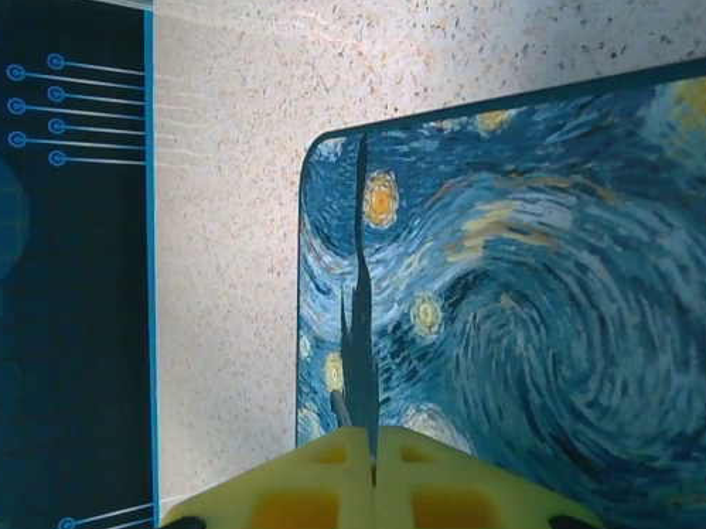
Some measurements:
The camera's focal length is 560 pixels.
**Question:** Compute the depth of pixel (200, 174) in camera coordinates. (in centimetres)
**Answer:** 47.2 cm

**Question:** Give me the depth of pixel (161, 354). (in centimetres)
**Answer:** 60.4 cm

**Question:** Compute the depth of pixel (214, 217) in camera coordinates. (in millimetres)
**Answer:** 446 mm

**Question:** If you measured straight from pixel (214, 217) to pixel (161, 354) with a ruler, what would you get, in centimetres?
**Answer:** 22.9 cm

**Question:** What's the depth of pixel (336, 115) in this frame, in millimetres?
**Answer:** 279 mm

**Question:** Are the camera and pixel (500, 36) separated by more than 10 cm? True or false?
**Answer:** true

